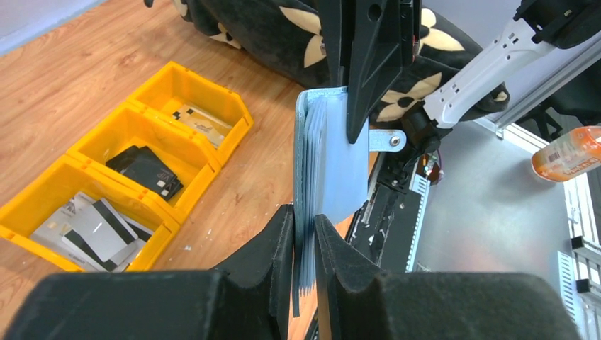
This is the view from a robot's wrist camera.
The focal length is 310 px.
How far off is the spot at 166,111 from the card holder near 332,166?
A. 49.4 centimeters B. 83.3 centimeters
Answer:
A
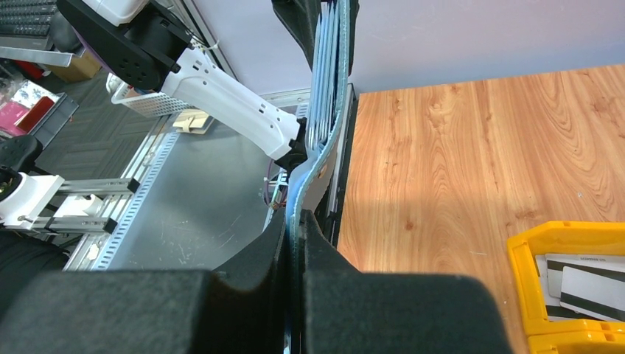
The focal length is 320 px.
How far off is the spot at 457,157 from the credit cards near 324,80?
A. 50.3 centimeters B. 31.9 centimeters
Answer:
A
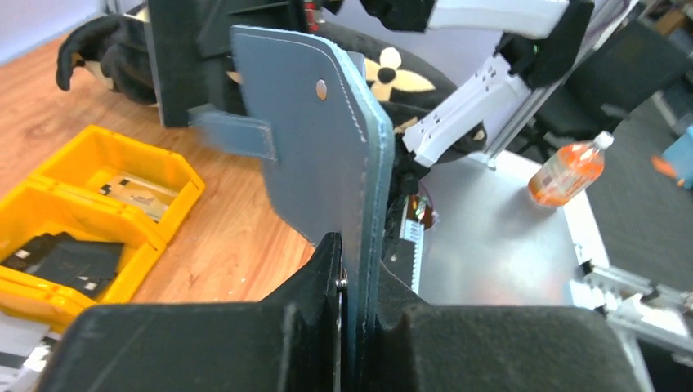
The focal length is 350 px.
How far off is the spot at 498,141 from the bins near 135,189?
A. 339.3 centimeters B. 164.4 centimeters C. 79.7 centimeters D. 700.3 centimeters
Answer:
C
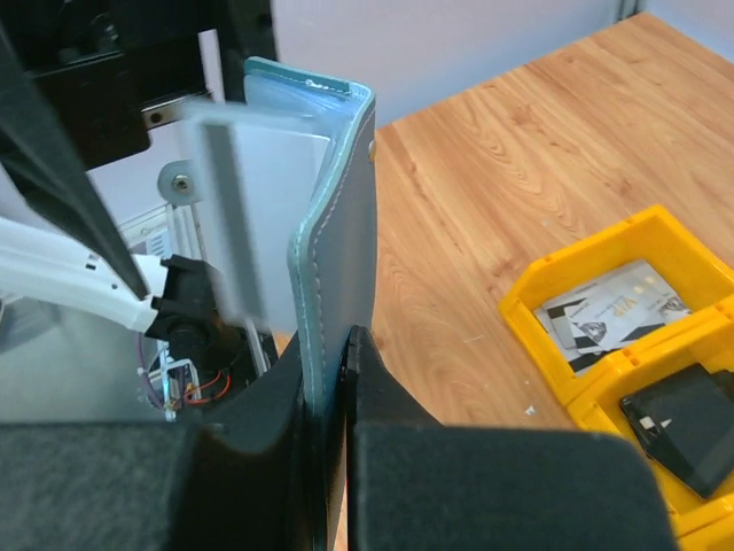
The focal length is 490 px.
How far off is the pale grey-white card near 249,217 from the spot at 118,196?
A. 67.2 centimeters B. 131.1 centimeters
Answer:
A
